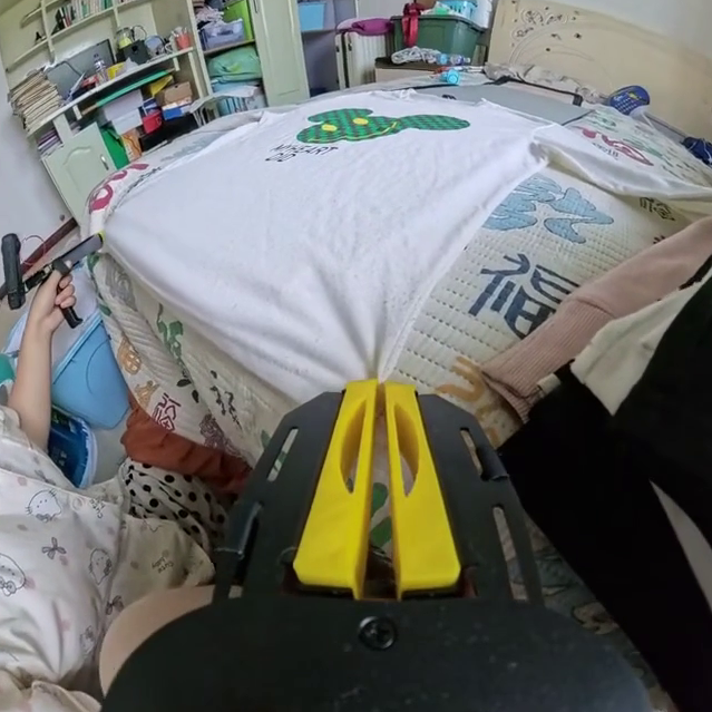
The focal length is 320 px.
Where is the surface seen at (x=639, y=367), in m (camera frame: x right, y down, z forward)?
(0.160, 0.001, 0.136)

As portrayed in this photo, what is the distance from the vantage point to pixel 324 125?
0.71m

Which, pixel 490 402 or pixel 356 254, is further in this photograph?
pixel 356 254

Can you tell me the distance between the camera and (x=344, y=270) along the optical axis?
0.33 meters

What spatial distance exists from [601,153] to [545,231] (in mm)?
569

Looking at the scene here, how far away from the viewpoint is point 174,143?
1029 mm

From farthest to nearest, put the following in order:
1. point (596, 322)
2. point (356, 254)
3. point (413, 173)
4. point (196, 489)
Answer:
1. point (196, 489)
2. point (413, 173)
3. point (356, 254)
4. point (596, 322)

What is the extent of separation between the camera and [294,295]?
1.033 feet

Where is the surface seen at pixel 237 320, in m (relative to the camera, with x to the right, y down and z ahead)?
(-0.119, -0.038, 0.310)

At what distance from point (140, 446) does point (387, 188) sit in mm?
797

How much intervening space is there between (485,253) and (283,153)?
498 millimetres

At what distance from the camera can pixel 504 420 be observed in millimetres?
225

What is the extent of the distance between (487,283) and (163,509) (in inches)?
29.09

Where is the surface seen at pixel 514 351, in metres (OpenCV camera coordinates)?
(0.128, -0.006, 0.237)

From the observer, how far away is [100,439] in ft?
3.85

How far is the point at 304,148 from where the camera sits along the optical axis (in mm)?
594

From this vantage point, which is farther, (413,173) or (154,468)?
(154,468)

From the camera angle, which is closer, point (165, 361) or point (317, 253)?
point (317, 253)

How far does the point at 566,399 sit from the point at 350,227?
0.999 feet

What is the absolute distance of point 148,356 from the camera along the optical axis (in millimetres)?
712

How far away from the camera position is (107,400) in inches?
45.21

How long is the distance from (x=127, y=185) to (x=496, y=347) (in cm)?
115.1

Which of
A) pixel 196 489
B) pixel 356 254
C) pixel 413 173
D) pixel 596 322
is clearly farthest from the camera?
pixel 196 489
